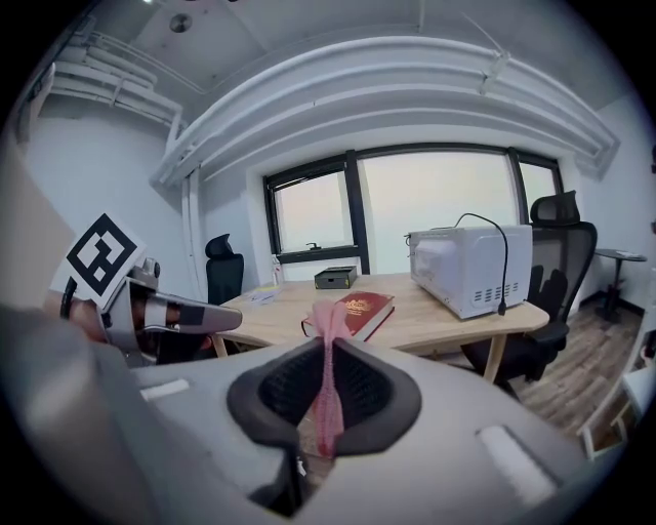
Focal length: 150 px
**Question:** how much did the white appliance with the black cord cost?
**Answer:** can't tell from the photo

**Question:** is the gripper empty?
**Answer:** no, it isn't

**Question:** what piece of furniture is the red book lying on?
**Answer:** the wooden table

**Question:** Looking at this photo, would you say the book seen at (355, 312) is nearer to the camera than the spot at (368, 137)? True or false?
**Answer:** True

